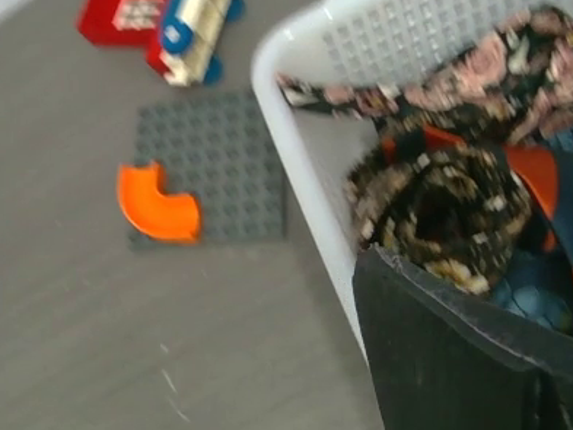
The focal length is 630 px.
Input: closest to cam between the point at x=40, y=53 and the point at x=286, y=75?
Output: The point at x=286, y=75
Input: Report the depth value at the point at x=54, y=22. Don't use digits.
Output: Sixty-one centimetres
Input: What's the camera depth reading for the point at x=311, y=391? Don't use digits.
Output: Forty-three centimetres
